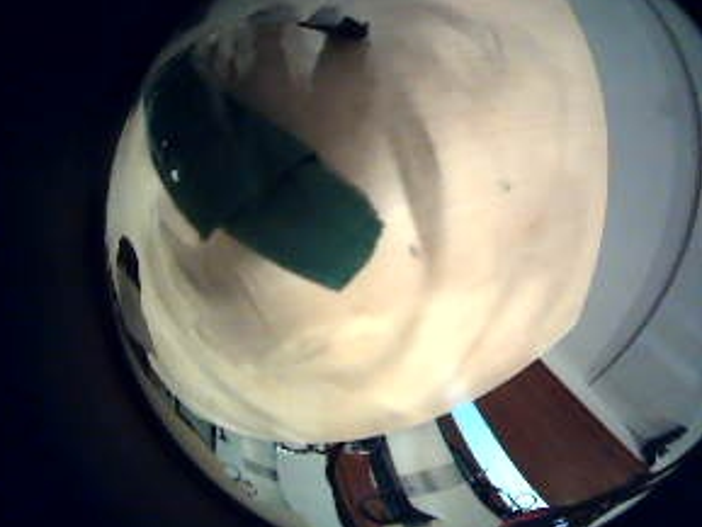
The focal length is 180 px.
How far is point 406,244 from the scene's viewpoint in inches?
3.30

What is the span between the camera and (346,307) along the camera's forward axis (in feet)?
0.338

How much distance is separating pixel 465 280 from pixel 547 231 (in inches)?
2.95

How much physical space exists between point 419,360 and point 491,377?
0.140 m

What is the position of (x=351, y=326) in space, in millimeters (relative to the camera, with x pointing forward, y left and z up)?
(110, 2, -37)

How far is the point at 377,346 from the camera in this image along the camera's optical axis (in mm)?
119

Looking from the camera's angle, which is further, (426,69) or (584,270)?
(584,270)

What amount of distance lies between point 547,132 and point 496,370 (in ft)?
0.821

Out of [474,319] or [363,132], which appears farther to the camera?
[474,319]

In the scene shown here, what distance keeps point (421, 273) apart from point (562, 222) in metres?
0.119

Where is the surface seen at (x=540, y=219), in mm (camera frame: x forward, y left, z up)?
(70, -117, 25)

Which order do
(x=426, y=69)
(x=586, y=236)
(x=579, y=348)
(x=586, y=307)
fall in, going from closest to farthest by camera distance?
1. (x=426, y=69)
2. (x=586, y=236)
3. (x=586, y=307)
4. (x=579, y=348)

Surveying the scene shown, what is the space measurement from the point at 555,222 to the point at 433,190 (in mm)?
103

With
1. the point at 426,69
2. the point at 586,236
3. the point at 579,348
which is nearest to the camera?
the point at 426,69

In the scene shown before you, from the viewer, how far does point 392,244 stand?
8.4 centimetres

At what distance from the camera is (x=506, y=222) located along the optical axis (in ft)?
0.242

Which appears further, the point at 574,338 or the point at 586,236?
the point at 574,338

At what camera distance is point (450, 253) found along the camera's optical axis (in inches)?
3.35

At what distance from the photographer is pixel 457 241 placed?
3.21 inches

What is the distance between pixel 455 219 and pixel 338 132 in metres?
0.066

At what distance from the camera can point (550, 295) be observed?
0.338ft

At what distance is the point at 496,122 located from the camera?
0.164ft

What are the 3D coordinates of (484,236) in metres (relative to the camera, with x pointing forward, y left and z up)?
(0.079, -0.070, 0.013)
